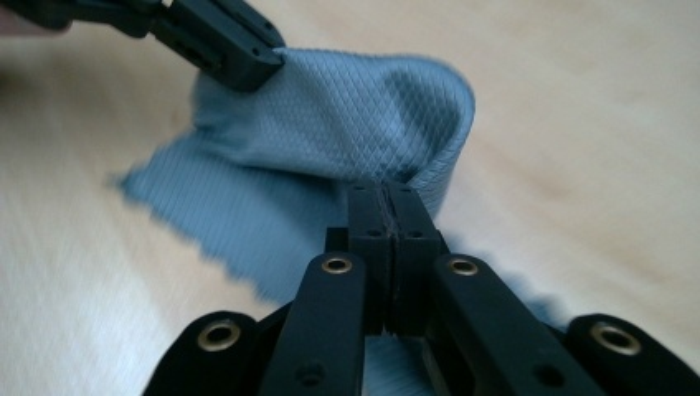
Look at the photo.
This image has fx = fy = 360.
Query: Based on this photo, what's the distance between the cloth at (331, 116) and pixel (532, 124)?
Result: 13.2cm
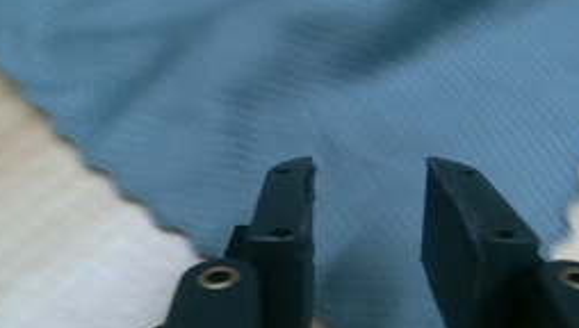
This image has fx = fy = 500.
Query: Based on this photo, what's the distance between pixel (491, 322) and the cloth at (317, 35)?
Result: 11.3cm
